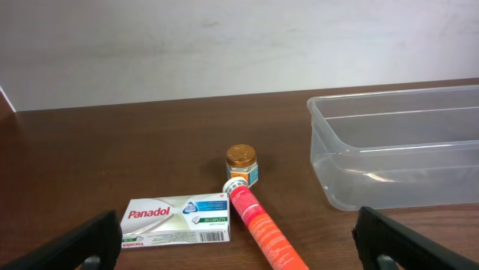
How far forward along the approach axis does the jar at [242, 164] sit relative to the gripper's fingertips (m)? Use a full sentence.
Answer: Projected onto the approach axis, the distance from the fingertips to the jar at [242, 164] comes to 0.198 metres.
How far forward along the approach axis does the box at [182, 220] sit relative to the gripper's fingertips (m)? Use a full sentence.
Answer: Projected onto the approach axis, the distance from the fingertips to the box at [182, 220] comes to 0.127 metres.
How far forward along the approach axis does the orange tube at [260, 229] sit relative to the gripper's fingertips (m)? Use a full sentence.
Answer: Projected onto the approach axis, the distance from the fingertips to the orange tube at [260, 229] comes to 0.113 metres.
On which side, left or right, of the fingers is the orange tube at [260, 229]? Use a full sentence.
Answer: From the hand's current position, the orange tube at [260, 229] is to the right.
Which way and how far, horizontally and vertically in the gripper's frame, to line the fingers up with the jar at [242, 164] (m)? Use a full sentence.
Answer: To center the jar at [242, 164] on the tool axis, the gripper moves 0.004 metres to the right and 0.101 metres down.
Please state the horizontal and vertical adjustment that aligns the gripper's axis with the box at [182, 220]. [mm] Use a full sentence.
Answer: In the gripper's own frame, pointing the fingers straight at the box at [182, 220] calls for a shift of 62 millimetres to the left and 127 millimetres down.
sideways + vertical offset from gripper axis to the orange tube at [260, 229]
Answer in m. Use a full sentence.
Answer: The sideways and vertical offset from the gripper's axis to the orange tube at [260, 229] is 0.022 metres to the right and 0.125 metres down.
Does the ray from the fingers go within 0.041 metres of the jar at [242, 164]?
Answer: No
